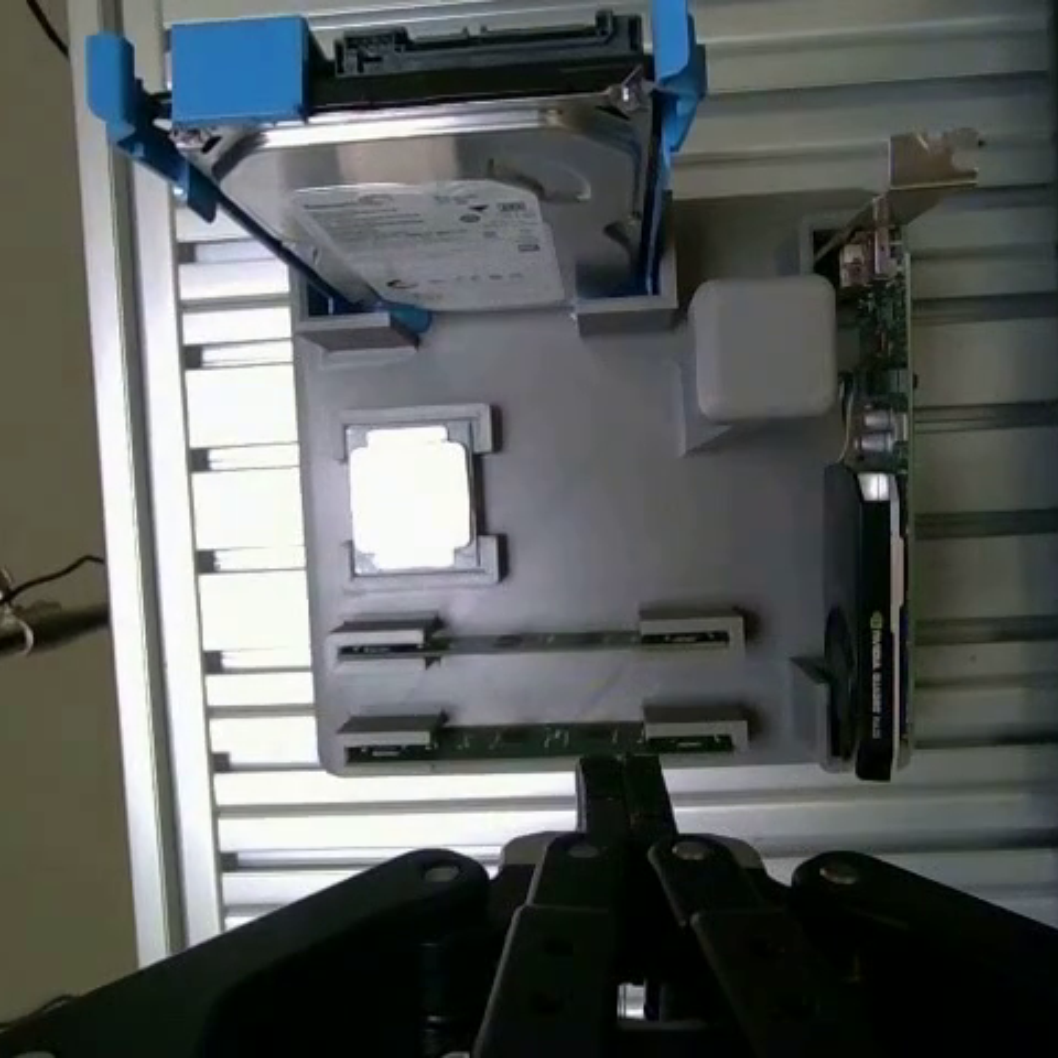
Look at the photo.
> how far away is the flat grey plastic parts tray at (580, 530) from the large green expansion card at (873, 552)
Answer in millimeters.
Just about 111 millimeters.
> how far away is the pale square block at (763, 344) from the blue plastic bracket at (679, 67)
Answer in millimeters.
Just about 54 millimeters.
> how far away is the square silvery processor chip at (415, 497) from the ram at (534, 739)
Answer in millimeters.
Just about 97 millimeters.
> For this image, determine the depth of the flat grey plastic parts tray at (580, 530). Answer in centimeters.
About 31.8 centimeters.
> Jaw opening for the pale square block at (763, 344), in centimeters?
About 2.8 centimeters across.
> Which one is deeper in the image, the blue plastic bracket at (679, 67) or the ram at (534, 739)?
Farther: the ram
